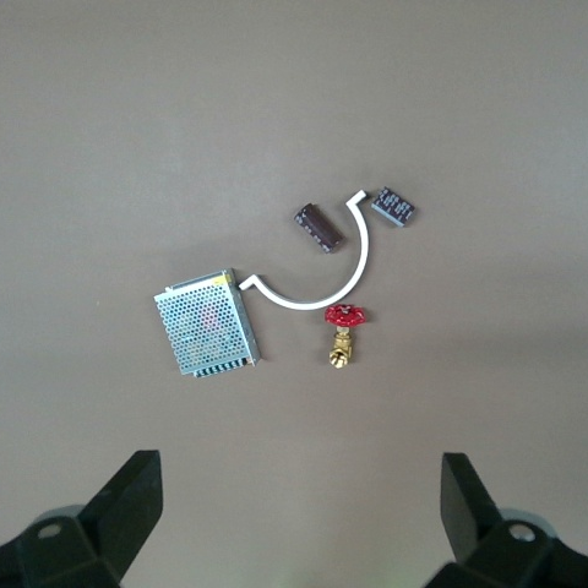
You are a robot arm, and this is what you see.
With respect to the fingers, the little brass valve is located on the right.
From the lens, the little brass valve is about 59.1 centimetres away.
